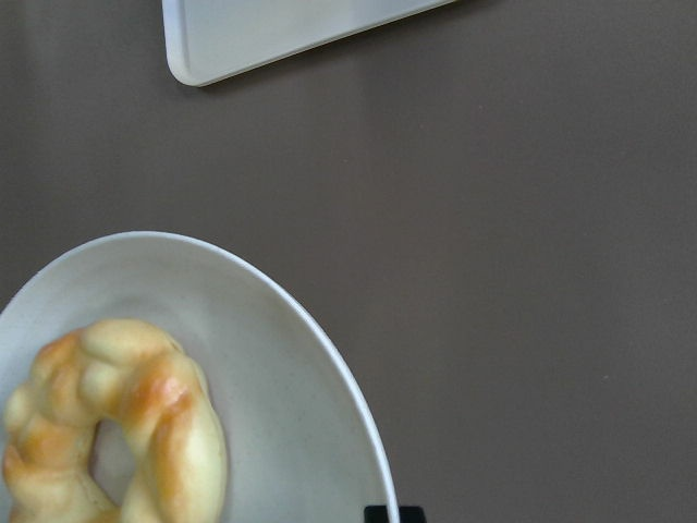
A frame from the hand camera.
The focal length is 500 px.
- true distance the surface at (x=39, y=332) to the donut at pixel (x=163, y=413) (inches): 3
